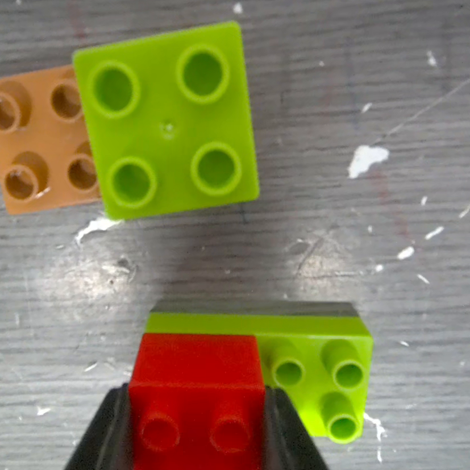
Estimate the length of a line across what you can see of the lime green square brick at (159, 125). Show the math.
Real span ≈ 2.9 cm
Opposite edges: (89, 139), (250, 109)
Span in the image = √((250 - 89)² + (139 - 109)²) = 164 px
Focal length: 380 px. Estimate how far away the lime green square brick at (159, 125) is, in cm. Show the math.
Distance from the camera = focal length × real span / span in the image = 380 × 2.9 / 164 = 6.7 cm
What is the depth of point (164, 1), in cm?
9.2
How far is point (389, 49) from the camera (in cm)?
9.2
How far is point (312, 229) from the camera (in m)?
0.10
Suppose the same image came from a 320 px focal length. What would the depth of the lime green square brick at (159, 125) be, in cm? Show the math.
Distance from the camera = focal length × real span / span in the image = 320 × 2.9 / 164 = 5.7 cm
